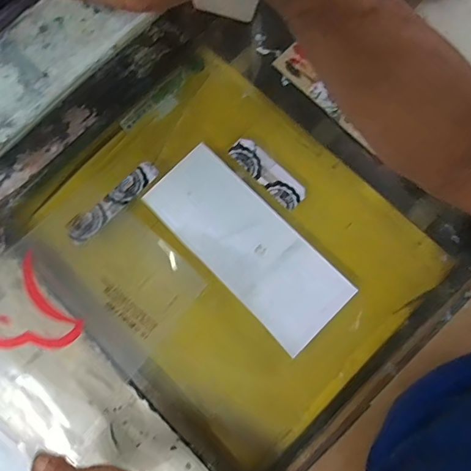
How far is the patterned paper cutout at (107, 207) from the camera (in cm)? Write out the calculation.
Edges: (69, 237), (156, 167)
Actual size ≈ 15.7 cm
Apparent size = √((156 - 69)² + (237 - 167)²) = 112 px
Focal length ≈ 440 px
Depth = focal length × actual size / apparent size = 440 × 15.7 / 112 = 61.7 cm
